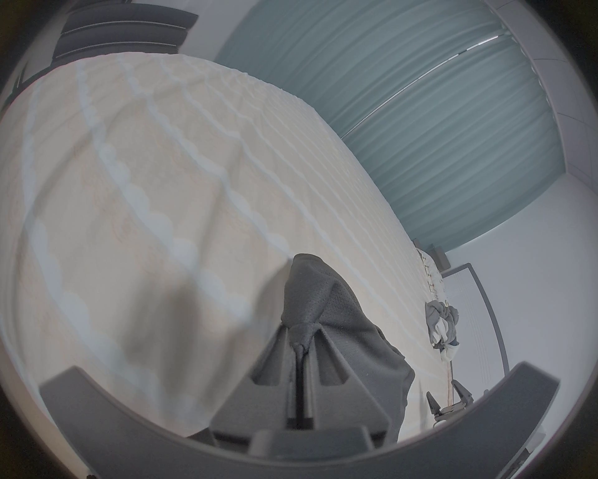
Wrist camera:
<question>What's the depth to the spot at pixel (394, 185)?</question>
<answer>134.1cm</answer>
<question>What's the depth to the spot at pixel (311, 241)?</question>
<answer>20.8cm</answer>
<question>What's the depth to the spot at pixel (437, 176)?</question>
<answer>113.2cm</answer>
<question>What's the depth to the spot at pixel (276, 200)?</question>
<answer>19.4cm</answer>
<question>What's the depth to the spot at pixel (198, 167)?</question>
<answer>13.3cm</answer>
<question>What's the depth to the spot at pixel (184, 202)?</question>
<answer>11.1cm</answer>
